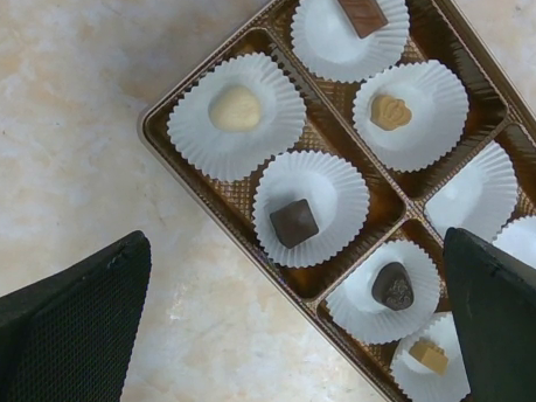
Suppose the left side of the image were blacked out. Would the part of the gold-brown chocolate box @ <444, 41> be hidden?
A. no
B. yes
A.
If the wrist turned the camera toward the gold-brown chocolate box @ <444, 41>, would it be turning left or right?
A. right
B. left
A.
